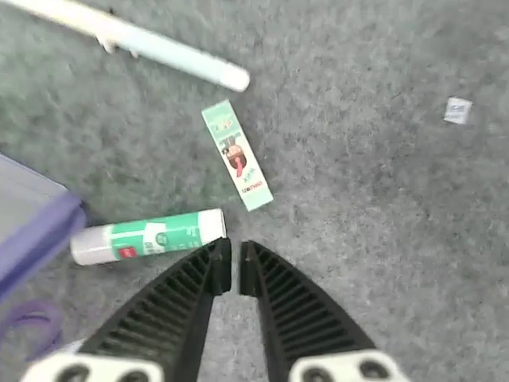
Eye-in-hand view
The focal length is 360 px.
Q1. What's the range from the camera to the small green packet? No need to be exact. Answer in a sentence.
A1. The small green packet sits about 20 cm away.

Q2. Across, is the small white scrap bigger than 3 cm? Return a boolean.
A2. false

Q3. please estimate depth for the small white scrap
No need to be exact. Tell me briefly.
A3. 21 cm.

